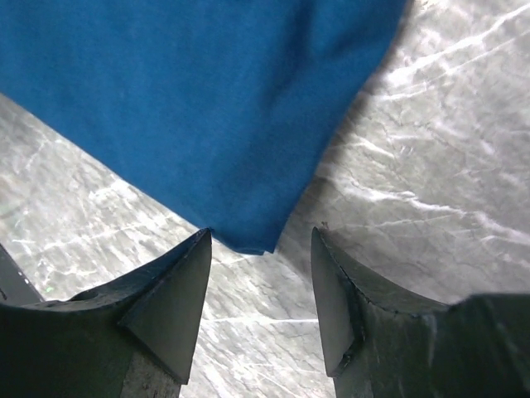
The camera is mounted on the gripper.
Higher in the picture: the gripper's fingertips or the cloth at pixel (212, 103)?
the cloth at pixel (212, 103)
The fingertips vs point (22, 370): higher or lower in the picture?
higher
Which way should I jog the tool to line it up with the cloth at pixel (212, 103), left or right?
left
